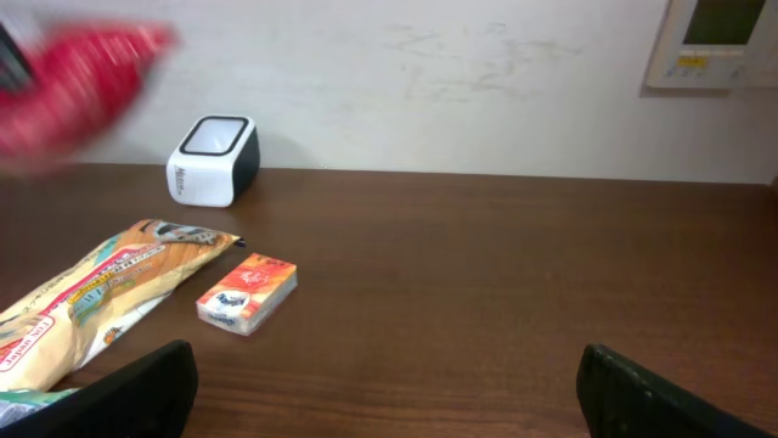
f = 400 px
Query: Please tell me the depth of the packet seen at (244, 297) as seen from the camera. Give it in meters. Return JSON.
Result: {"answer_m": 0.329}
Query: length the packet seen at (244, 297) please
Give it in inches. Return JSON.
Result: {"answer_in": 3.0}
